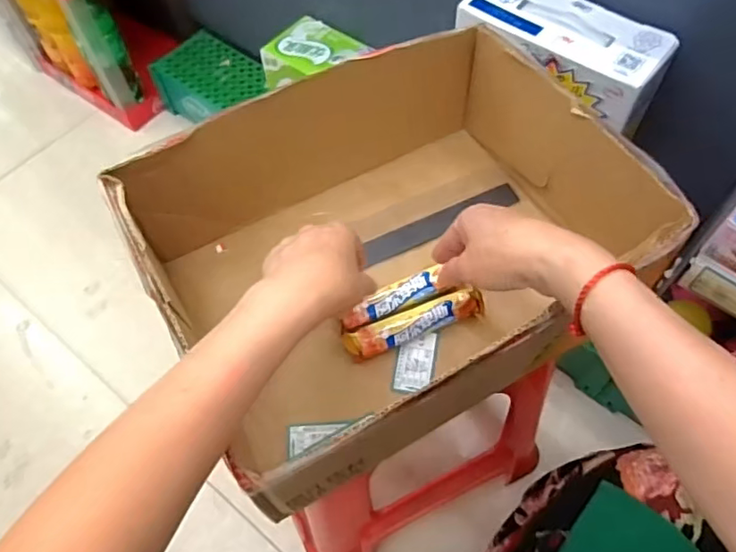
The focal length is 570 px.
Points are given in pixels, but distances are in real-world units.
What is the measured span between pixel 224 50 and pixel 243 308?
1.150 m

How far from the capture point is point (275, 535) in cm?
89.8

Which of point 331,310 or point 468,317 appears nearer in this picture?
point 331,310

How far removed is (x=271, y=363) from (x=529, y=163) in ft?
1.189

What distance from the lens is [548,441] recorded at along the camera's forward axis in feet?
3.112

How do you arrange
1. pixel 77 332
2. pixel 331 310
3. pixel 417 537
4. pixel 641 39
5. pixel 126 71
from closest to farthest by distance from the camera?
pixel 331 310 → pixel 641 39 → pixel 417 537 → pixel 77 332 → pixel 126 71

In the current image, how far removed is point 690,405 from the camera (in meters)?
0.275

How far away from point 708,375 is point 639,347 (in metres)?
0.034

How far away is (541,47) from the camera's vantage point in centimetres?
63.0

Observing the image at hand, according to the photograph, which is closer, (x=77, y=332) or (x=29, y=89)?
(x=77, y=332)

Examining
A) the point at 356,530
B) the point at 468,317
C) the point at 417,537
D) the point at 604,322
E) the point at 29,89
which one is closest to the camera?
the point at 604,322

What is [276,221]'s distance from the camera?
599 mm

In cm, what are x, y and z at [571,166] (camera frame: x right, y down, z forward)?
(18.2, -9.8, 51.4)

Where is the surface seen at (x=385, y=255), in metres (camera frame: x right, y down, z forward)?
(0.018, -0.020, 0.582)

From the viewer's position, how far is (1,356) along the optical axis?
1069 mm

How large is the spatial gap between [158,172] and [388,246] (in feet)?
0.751

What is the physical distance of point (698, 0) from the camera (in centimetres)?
61.9

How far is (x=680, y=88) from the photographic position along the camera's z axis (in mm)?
672

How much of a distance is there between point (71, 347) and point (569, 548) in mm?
936

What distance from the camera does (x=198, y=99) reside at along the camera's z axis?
126.0 cm

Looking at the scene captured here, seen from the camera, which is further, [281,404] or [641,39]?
[641,39]

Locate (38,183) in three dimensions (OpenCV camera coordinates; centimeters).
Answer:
(-70.4, -19.8, 122.5)

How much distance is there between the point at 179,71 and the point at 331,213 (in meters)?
0.902
